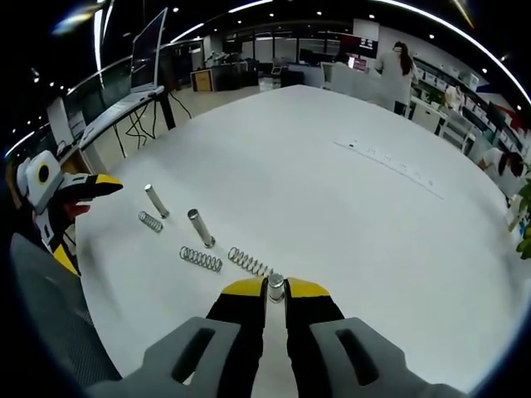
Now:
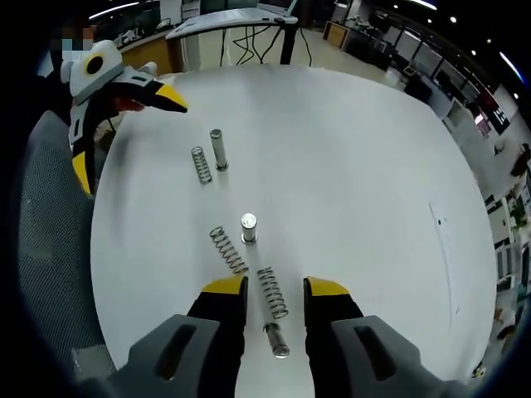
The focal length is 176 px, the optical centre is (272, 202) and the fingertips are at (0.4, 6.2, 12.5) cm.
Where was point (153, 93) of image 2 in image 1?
[93, 183]
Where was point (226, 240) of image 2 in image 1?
[195, 251]
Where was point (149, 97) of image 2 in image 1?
[92, 189]
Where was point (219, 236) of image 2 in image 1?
[189, 253]
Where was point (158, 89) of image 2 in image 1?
[96, 179]
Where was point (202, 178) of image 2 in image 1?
[156, 229]
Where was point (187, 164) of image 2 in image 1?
[141, 227]
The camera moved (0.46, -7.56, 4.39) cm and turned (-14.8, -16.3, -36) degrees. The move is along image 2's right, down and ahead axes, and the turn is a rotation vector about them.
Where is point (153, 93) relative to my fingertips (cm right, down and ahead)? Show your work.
In image 1: (93, 183)
Lens distortion: too large to triangulate
Depth by eye: about 13.7 cm
Right of the camera: about -13.7 cm
Down from the camera: about -12.6 cm
From the fingertips = (right, down, depth) - fingertips = (-13.7, -12.6, 13.7) - (0.4, 6.2, 12.5) = (-14.1, -18.8, 1.2) cm
Would the fingertips close on that exact spot? no
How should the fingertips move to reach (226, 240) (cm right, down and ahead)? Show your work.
In image 1: (195, 251)
Lens distortion: small
Without the rotation = (195, 251) rotated by (14.8, 16.3, 36) degrees = (248, 170)
Parallax in y = 170 - 240 = -70 px
Pixels from centre = 170 - 202 = -32 px
Depth = (focal length * move down - pixels from centre * move ahead) / parallax = (176 * (-7.56) - (-32) * 4.39) / (-70) = (-1330.56 - (-140.48)) / (-70) = -1190.08 / (-70) = 17.0 cm
Right of the camera: about -4.6 cm
Down from the camera: about 3.7 cm
From the fingertips = (right, down, depth) - fingertips = (-4.6, 3.7, 17.0) - (0.4, 6.2, 12.5) = (-5.0, -2.5, 4.5) cm
Would the fingertips close on that exact spot? no
